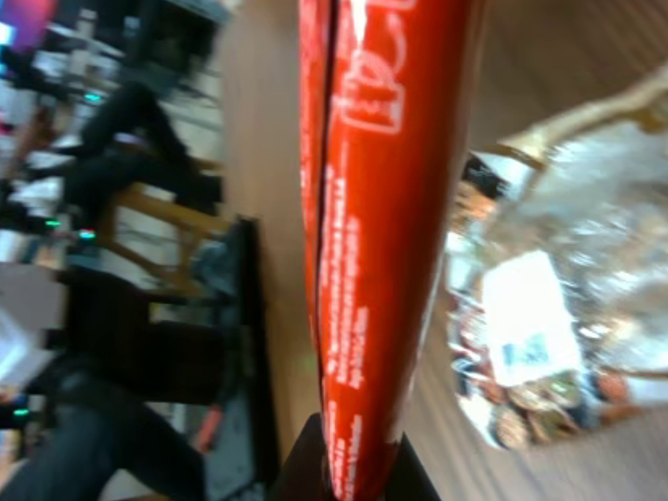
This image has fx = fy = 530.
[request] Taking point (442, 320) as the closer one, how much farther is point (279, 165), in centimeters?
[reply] 22.3 cm.
